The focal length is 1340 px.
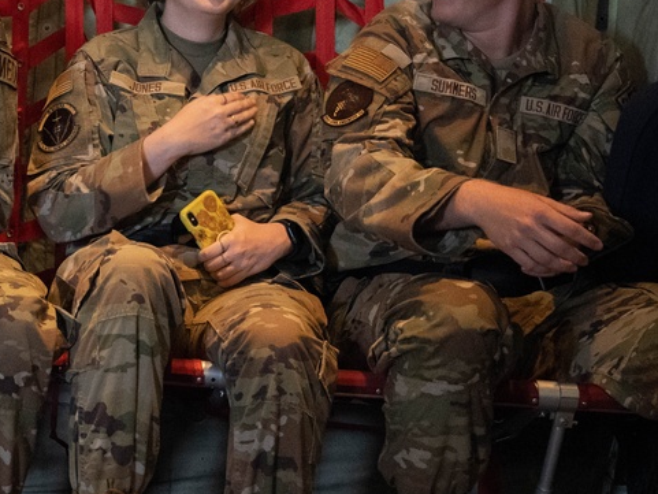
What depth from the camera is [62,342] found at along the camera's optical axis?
8.37 feet

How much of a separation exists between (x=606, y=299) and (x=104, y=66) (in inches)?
48.7

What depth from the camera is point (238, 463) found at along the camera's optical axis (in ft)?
8.02

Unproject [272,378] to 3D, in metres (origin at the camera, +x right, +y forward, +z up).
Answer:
(-0.10, 2.45, -0.24)

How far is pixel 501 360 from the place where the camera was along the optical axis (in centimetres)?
263

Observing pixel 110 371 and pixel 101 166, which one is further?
pixel 101 166

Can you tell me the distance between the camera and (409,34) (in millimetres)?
3032

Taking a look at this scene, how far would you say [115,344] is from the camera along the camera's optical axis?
245 cm

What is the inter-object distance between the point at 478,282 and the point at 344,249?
14.1 inches

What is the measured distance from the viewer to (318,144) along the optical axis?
3.07 metres

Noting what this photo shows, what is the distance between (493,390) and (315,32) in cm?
130

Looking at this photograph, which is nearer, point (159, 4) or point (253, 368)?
point (253, 368)

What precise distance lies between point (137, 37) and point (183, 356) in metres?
0.86

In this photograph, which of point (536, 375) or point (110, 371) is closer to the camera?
point (110, 371)

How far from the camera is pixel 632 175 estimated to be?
289 cm

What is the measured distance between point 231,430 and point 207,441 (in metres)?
0.78

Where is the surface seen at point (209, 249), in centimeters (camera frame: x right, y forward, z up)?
(-25, 282, -1)

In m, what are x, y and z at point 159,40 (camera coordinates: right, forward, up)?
(-0.40, 3.15, 0.49)

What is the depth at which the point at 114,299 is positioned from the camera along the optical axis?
98.2 inches

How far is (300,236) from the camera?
2.96 m

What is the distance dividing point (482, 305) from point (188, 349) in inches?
23.5
